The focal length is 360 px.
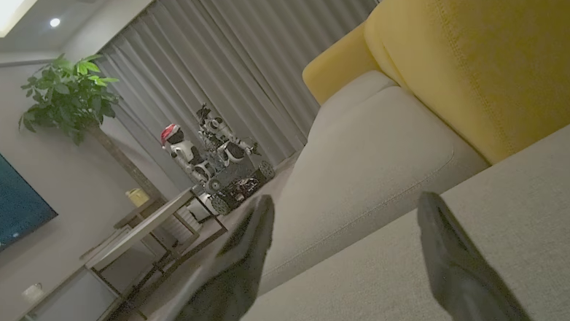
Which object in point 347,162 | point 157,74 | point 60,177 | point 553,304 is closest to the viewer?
point 553,304

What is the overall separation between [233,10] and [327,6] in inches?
37.51

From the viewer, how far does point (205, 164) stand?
3.972 meters

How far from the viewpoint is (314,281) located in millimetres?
479

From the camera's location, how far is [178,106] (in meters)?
4.220

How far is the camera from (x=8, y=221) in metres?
2.641

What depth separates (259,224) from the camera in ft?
0.328

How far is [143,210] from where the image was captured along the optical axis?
3.238 m

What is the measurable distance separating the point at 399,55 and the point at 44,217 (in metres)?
2.842

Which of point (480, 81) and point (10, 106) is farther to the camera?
point (10, 106)

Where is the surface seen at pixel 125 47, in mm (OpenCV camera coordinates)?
(-1675, -1205, 4163)

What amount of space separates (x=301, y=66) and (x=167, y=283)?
94.85 inches

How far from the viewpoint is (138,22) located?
4061mm

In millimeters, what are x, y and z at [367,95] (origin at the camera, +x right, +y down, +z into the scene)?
(419, -332, 1798)

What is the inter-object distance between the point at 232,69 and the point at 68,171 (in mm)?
1776

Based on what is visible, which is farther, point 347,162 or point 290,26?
point 290,26

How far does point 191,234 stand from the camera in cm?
355.8

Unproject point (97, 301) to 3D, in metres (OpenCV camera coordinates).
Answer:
(-1.226, 0.933, 2.515)

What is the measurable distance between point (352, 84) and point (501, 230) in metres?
2.316

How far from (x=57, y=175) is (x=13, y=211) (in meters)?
0.592

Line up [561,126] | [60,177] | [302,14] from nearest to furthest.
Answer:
[561,126], [60,177], [302,14]

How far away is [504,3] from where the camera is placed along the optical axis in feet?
1.538

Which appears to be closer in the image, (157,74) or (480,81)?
(480,81)
